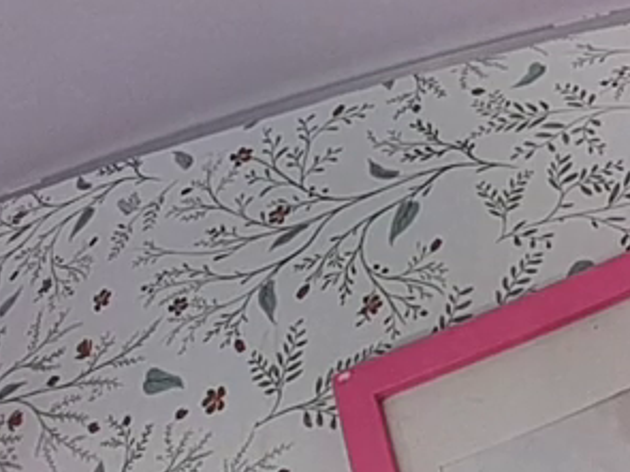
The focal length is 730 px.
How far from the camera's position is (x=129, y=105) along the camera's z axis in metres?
0.59

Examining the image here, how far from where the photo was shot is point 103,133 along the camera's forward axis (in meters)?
0.62

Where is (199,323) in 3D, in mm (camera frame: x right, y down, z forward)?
(-74, 55, 458)

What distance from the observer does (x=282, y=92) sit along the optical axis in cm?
56.4

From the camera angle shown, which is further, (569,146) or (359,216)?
(359,216)

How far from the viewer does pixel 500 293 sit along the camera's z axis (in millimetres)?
379

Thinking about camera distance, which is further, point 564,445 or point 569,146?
point 569,146

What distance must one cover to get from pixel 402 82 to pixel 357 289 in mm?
172

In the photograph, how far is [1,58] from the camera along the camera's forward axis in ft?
1.83

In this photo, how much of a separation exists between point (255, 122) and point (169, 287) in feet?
0.48

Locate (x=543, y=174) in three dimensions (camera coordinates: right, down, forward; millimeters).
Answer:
(134, -37, 412)

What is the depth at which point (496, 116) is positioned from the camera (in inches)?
17.92

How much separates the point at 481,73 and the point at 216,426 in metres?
0.29

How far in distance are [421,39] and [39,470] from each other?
40.6 centimetres

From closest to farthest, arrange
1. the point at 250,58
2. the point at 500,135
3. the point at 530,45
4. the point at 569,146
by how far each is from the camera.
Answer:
the point at 569,146 → the point at 500,135 → the point at 530,45 → the point at 250,58

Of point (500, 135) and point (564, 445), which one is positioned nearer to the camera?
point (564, 445)

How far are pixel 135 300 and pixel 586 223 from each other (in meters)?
0.30

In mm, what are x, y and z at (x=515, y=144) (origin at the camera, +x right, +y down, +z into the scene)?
(123, -57, 435)

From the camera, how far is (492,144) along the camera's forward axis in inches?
17.43

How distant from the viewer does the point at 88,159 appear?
630 millimetres

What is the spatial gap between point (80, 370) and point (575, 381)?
1.072 ft

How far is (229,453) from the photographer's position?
392 mm

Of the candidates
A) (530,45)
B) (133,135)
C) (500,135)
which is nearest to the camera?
(500,135)
